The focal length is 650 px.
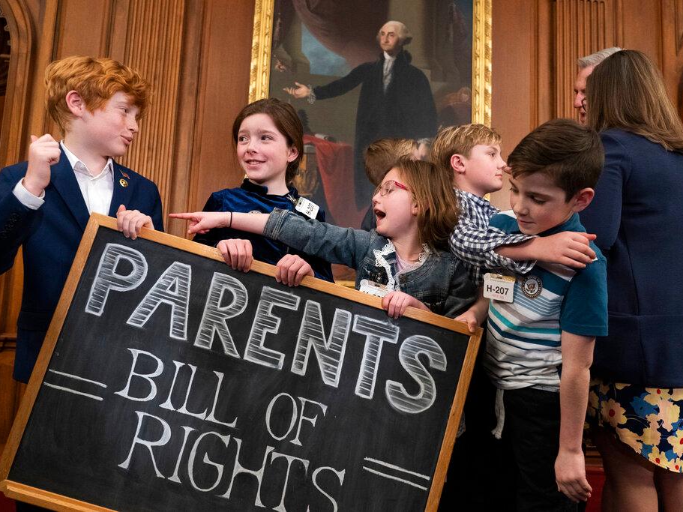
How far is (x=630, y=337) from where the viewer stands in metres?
1.85

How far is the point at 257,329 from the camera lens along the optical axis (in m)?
1.85

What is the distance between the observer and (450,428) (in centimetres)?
182

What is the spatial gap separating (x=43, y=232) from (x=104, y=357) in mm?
472

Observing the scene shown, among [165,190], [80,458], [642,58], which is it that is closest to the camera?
[80,458]

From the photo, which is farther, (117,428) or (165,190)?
(165,190)

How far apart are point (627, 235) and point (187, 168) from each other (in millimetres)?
3459

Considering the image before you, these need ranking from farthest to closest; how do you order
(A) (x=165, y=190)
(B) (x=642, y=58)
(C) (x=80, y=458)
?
1. (A) (x=165, y=190)
2. (B) (x=642, y=58)
3. (C) (x=80, y=458)

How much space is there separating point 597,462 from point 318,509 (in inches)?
131

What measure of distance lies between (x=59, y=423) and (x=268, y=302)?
2.06 feet

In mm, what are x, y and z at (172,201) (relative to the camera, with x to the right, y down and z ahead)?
(-1211, -391, 4652)

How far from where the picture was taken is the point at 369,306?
1.87 metres

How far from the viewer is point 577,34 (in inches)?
195

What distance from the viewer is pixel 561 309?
1722 mm

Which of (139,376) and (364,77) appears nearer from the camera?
(139,376)

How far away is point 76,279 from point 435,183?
1124 mm

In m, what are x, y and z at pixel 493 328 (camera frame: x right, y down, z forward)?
(0.43, 0.21, 1.84)

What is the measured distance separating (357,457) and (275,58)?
142 inches

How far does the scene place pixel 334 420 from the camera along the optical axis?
1.80m

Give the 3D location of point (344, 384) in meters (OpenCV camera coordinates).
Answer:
(0.01, 0.36, 1.83)

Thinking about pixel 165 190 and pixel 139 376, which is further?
pixel 165 190

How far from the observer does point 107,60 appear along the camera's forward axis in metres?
2.27

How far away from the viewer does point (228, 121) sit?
476 cm
